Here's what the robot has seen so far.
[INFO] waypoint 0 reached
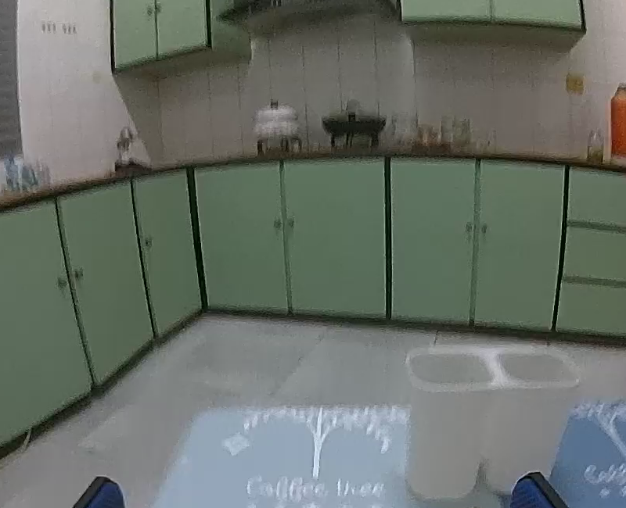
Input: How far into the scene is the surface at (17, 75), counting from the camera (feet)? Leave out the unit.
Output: 5.8
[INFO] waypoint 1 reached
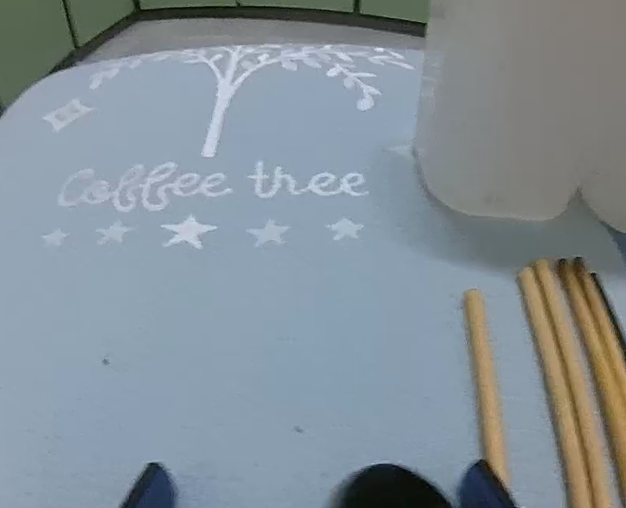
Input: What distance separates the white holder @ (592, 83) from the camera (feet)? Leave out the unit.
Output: 0.4
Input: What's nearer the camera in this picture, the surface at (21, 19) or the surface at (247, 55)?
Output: surface at (247, 55)
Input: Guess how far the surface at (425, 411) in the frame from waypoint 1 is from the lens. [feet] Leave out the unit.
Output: 0.4
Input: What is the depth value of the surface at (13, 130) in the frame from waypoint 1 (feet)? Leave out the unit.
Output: 0.8
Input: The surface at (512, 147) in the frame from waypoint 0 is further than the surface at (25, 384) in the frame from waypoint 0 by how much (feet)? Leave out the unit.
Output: 3.0
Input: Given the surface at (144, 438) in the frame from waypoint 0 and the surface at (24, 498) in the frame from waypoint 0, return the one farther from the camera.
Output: surface at (144, 438) in the frame from waypoint 0
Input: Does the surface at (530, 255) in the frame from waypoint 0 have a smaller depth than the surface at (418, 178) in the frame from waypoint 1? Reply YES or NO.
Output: NO.
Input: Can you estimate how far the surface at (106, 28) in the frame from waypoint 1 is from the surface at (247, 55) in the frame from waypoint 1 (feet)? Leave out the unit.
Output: 5.8
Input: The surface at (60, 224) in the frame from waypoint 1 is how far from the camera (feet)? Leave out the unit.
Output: 0.6
